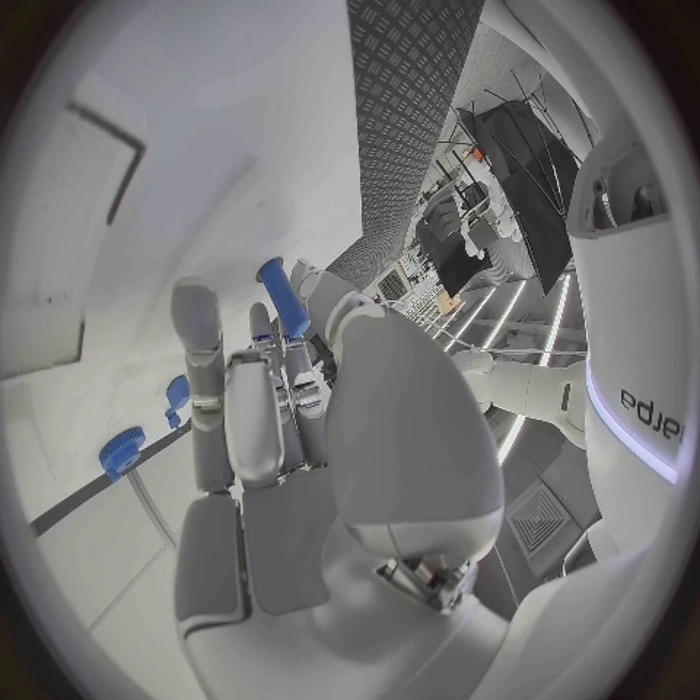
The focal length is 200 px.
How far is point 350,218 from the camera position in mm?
159

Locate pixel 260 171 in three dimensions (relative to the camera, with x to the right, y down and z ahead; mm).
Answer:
(-34, -59, 65)

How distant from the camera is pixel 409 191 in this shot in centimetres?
19.3

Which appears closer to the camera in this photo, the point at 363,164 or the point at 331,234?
the point at 363,164

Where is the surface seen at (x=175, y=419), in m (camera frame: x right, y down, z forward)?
(-0.173, 0.058, 0.155)

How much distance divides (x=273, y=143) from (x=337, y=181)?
0.057 metres

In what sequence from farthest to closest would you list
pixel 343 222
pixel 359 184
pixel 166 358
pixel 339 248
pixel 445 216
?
pixel 445 216 > pixel 339 248 > pixel 343 222 > pixel 359 184 > pixel 166 358

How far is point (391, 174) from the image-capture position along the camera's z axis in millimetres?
142

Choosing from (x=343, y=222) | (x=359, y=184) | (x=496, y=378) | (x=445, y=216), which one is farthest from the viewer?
(x=445, y=216)

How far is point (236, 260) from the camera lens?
95mm

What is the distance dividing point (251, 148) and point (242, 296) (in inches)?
3.47

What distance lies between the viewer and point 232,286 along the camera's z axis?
0.356 feet

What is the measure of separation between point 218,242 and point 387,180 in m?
0.143

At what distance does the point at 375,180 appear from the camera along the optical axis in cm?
13.8

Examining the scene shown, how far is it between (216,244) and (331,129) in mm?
69

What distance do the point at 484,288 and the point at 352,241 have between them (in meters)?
4.566

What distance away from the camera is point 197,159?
41mm

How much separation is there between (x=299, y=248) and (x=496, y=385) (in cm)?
44.6

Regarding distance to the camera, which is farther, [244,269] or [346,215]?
[346,215]

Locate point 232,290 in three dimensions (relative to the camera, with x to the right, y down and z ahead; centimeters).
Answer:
(-7.1, -3.0, 11.2)

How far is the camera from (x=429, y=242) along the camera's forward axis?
5.781 ft

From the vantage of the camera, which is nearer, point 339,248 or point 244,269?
point 244,269

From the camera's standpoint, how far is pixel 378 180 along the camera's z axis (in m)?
0.140
